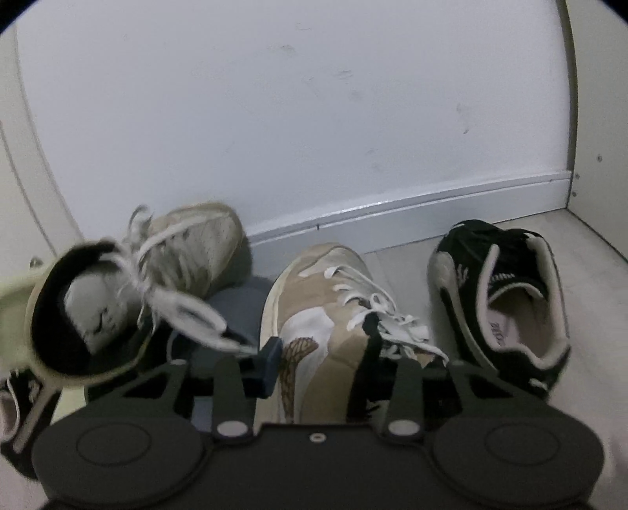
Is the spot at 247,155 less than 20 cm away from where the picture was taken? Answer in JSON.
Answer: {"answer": false}
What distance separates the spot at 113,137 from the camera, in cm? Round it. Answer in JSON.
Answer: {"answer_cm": 28}
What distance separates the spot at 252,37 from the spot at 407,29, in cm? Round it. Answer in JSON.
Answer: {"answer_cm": 18}
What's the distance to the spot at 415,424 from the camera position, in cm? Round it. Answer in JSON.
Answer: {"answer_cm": 6}
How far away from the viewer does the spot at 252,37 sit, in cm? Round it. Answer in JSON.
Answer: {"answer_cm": 24}
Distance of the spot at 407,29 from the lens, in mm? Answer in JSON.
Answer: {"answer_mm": 246}
